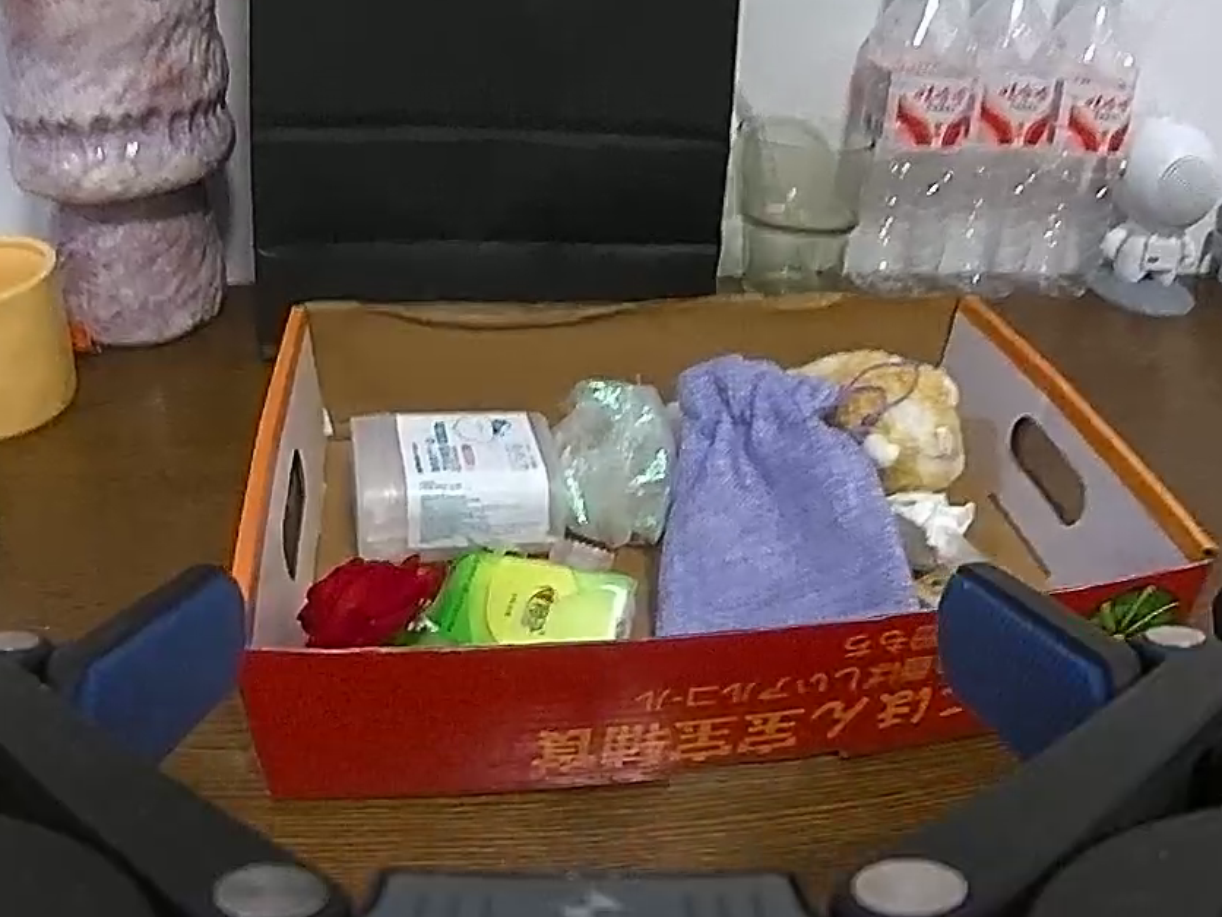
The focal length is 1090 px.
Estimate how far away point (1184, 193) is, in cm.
67.8
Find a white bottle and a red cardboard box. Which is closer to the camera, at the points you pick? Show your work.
White bottle: at (911, 81), depth: about 64.6 cm
Red cardboard box: at (383, 721), depth: about 30.3 cm
Depths: 30.3 < 64.6
Closer: red cardboard box
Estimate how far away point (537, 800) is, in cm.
32.8
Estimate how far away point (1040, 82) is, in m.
0.658
